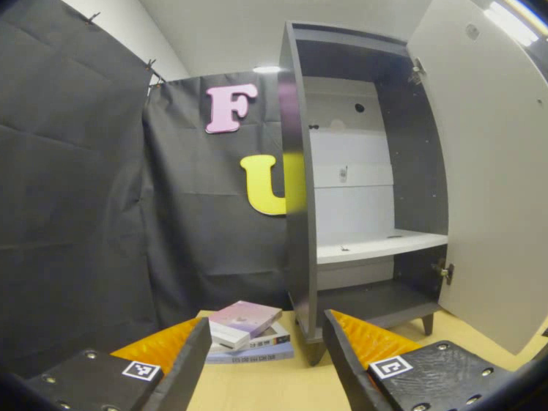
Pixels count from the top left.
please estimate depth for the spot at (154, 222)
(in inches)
37.7 in
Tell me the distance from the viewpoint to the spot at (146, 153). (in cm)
98.7 cm
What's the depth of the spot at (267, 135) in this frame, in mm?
1117 mm
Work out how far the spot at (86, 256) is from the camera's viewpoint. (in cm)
60.0 cm
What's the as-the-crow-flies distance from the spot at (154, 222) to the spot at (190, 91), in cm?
86.4 cm
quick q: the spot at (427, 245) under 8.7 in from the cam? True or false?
False
